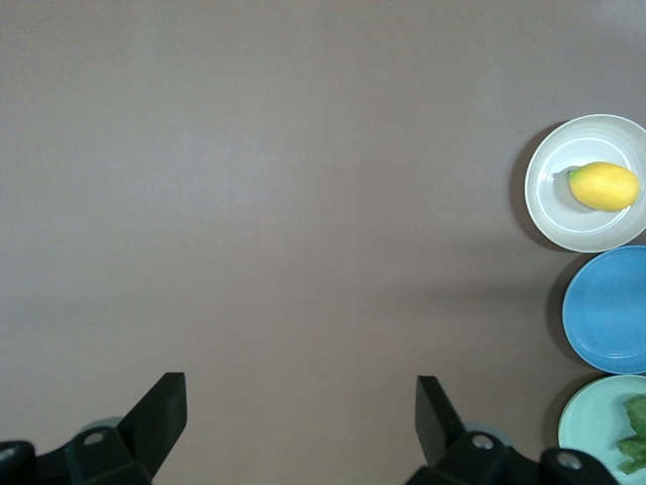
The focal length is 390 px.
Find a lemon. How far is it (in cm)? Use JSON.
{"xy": [605, 186], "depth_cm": 51.9}
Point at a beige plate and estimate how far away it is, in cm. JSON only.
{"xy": [550, 207], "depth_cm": 57.9}
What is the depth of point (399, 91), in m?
0.579
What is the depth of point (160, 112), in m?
0.596
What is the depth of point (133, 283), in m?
0.628
